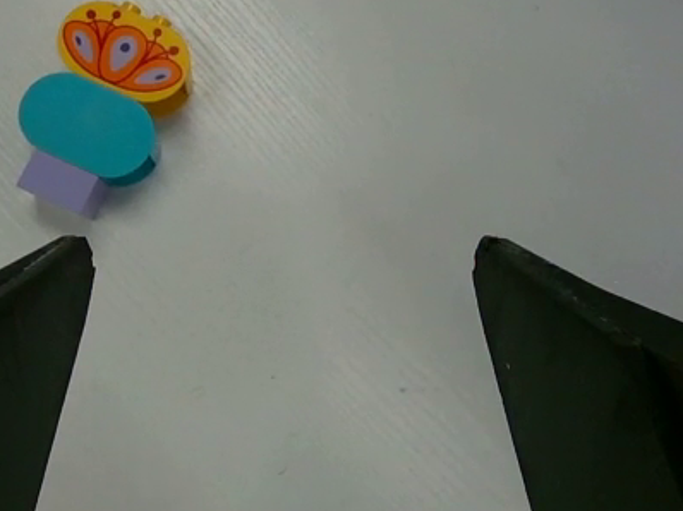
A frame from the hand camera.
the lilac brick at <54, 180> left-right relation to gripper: Left.
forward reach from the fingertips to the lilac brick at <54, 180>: 10 centimetres.
